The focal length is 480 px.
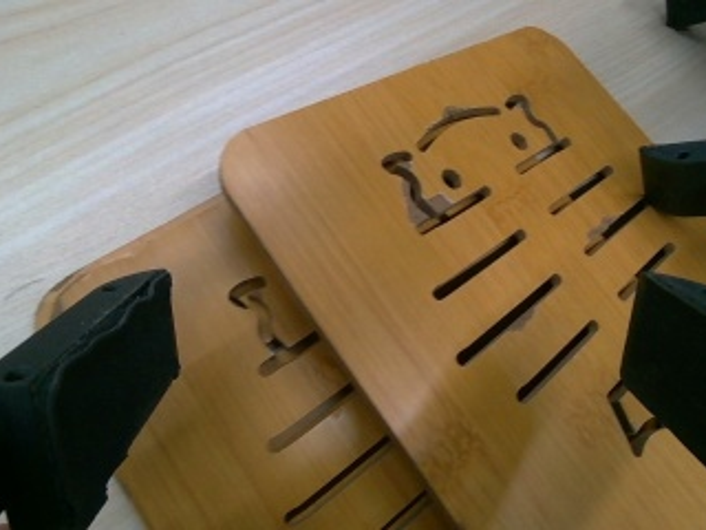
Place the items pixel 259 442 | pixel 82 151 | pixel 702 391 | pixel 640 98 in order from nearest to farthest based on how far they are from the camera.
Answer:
1. pixel 702 391
2. pixel 259 442
3. pixel 82 151
4. pixel 640 98

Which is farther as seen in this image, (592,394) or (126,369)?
(592,394)

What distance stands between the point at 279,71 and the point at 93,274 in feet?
0.273

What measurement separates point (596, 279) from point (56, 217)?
0.146 m

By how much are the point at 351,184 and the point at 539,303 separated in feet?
0.189

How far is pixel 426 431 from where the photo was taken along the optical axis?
0.337 ft

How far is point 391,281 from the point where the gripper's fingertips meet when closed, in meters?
0.004

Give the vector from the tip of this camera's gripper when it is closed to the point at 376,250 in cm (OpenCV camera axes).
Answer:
(-0.5, -1.1, 0.2)

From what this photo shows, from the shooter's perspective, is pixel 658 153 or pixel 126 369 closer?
pixel 126 369

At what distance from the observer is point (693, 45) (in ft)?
0.641

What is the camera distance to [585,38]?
184mm

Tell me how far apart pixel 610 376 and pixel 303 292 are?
0.081 m

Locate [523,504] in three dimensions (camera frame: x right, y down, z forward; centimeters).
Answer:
(3.7, 5.2, 10.4)

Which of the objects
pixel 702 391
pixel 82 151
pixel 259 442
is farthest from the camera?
pixel 82 151

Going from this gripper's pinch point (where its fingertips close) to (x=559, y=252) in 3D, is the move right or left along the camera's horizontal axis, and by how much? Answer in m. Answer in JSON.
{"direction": "right", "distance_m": 0.047}

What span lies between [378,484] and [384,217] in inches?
2.49

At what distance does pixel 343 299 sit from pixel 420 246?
26 millimetres

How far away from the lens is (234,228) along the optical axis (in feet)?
0.402

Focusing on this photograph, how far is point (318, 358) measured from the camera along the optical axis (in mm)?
115

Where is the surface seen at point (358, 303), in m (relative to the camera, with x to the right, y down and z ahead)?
(0.001, 0.009, 0.109)

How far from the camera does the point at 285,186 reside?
0.113m

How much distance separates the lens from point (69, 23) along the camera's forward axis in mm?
143

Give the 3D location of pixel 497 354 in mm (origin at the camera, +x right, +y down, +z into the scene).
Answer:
(35, 22, 115)

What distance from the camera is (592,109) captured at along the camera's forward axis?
0.160m

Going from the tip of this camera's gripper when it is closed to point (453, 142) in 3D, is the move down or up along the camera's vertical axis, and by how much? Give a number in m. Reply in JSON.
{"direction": "up", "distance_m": 0.043}

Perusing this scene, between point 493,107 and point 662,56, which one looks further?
point 662,56

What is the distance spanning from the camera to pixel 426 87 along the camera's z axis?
0.141m
